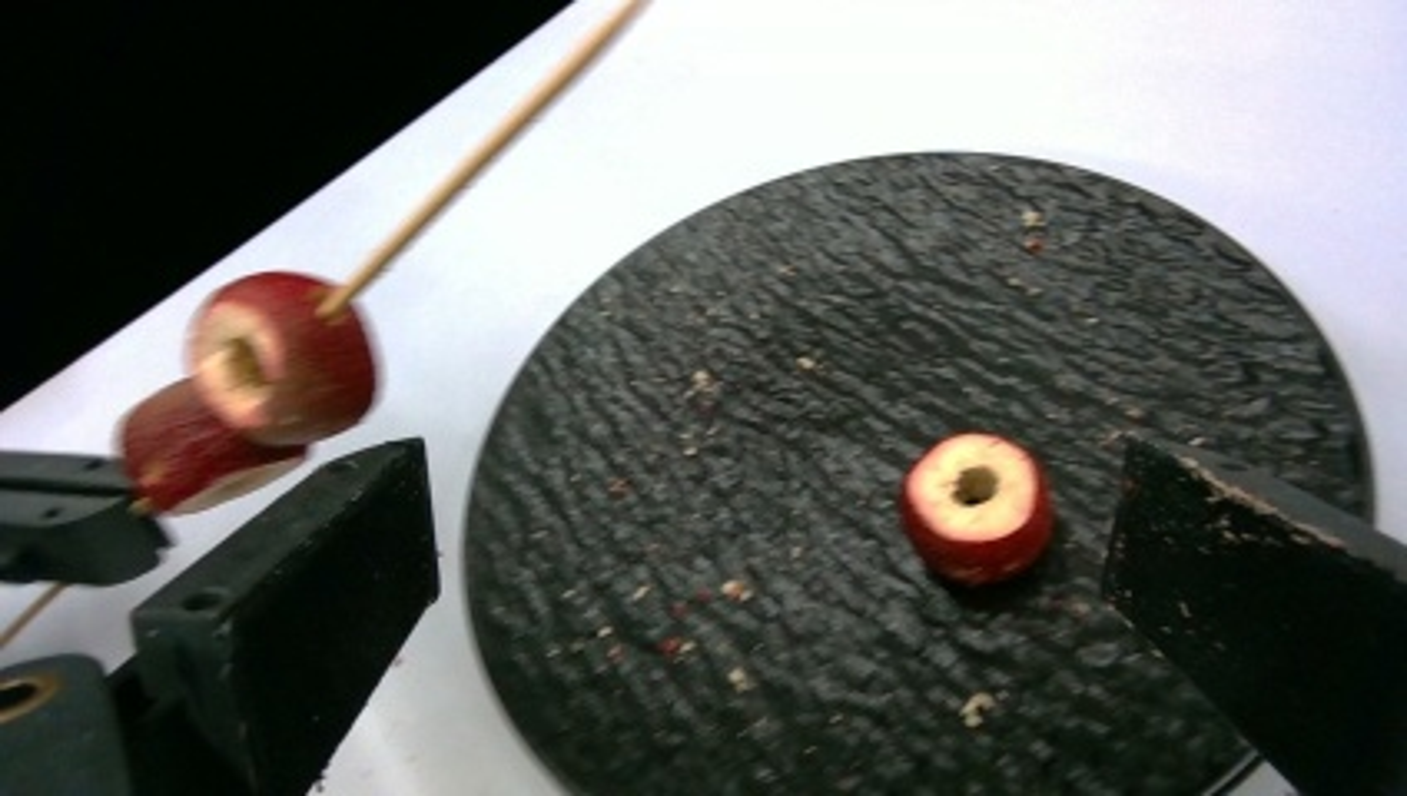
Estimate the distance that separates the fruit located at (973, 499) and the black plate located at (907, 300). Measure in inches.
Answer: Roughly 3.0 inches in a straight line.
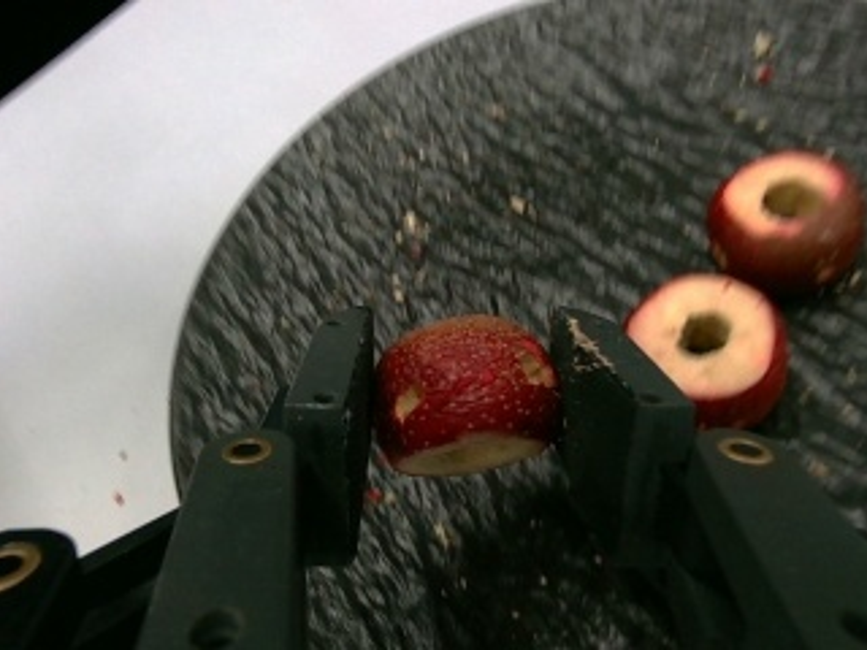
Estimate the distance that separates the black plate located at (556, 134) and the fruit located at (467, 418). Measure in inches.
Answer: Roughly 4.6 inches in a straight line.
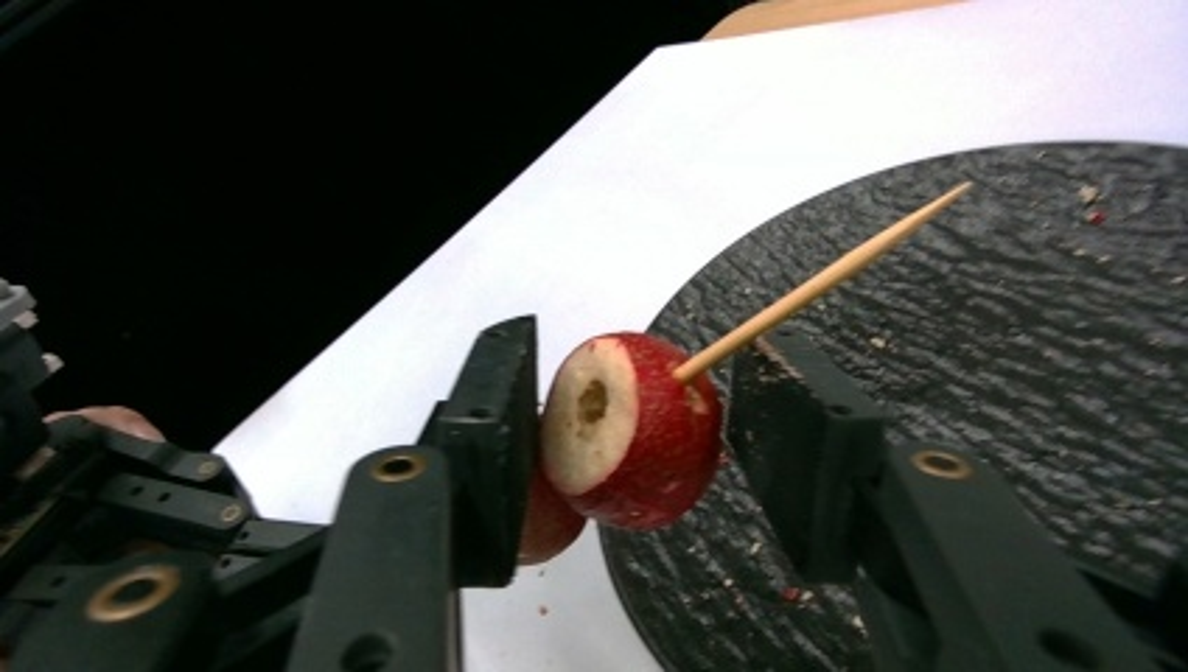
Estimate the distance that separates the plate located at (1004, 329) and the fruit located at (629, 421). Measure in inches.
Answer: Roughly 5.9 inches in a straight line.
